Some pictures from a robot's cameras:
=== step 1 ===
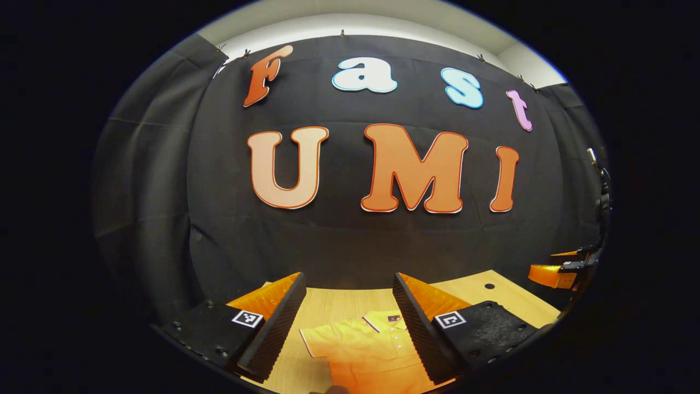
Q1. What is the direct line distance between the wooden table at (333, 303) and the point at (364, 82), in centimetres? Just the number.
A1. 95.2

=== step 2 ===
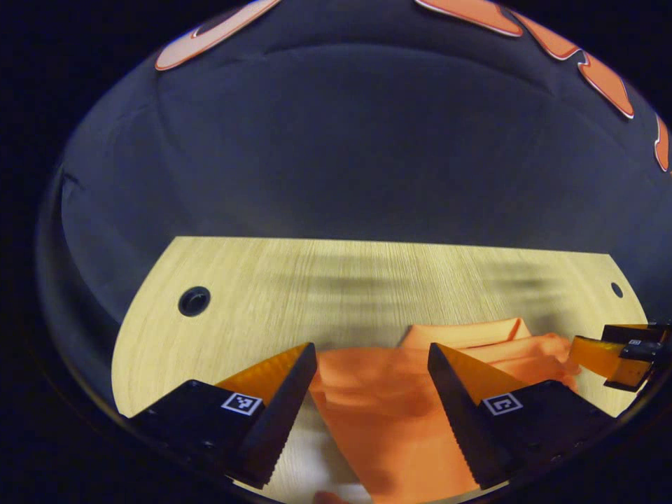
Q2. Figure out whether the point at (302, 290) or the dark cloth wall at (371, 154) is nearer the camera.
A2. dark cloth wall at (371, 154)

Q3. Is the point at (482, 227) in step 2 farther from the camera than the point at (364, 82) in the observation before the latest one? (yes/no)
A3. no

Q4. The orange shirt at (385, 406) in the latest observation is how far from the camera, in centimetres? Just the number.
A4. 17.2

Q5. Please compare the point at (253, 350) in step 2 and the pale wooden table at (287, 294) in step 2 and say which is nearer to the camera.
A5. point at (253, 350) in step 2

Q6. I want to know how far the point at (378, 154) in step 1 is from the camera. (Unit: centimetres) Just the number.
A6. 54.6

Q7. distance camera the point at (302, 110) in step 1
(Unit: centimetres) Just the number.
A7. 54.7

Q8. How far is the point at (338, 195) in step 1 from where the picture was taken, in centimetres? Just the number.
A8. 60.0

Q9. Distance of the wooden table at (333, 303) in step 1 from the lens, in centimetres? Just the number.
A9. 56.1

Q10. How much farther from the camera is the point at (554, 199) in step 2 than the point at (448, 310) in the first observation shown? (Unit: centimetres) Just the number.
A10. 15.0

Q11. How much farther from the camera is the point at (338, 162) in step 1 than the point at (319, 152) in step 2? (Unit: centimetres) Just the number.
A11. 32.7

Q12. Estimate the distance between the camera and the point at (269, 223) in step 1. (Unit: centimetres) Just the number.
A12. 64.7

